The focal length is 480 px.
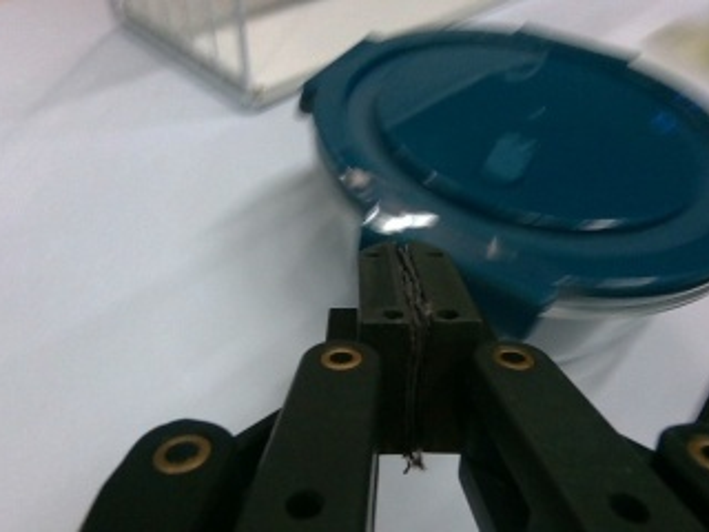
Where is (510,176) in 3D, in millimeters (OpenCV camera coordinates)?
(45, -26, 137)

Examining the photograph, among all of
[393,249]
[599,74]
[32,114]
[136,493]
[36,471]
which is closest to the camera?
[136,493]

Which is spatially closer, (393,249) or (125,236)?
(393,249)

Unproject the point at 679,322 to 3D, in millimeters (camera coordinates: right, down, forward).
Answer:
(128, 22, 189)

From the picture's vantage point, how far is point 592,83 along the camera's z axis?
17.9 cm

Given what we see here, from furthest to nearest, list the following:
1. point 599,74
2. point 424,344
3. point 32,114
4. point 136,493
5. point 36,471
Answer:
point 32,114
point 599,74
point 36,471
point 424,344
point 136,493

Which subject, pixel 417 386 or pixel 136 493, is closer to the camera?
pixel 136 493

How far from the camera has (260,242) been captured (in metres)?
0.206

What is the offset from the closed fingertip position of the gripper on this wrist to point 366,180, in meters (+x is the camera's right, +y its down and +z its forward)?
(-0.007, -0.030, 0.018)

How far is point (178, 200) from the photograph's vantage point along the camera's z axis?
0.221 m

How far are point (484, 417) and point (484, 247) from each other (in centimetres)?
5.3

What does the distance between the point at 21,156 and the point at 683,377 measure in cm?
30.6

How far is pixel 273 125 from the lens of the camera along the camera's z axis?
0.265 metres

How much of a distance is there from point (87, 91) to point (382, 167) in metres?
0.227

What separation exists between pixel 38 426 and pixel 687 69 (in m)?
0.429

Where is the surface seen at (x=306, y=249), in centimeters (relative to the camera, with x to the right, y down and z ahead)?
(-2.0, -0.7, 20.5)

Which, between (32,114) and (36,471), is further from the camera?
(32,114)

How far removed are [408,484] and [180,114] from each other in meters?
0.225

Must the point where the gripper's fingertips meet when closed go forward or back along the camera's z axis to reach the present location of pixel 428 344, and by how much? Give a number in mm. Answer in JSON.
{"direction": "back", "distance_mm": 35}

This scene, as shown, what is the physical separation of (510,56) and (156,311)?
17.0 cm

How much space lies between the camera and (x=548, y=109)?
0.553 feet

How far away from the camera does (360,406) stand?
0.203 ft

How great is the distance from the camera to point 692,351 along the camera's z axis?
0.180 m

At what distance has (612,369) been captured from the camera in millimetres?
174

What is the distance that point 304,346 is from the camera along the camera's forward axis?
0.174m

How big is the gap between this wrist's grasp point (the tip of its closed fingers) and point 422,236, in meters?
0.015

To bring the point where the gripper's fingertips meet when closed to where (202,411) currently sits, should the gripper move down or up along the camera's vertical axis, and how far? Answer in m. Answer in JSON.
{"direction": "down", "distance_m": 0.041}
